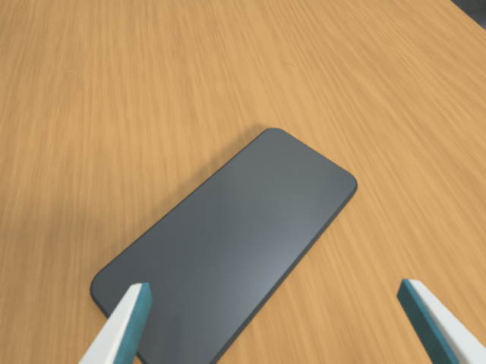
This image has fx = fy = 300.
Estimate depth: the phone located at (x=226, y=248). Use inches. 6.1 in.
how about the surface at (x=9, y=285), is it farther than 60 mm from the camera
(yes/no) Yes.
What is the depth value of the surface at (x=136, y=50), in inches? 10.3 in.
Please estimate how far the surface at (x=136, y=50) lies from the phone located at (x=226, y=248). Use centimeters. 20.2 cm.
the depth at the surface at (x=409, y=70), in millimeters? 250 mm.
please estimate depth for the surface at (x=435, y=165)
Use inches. 7.7 in.
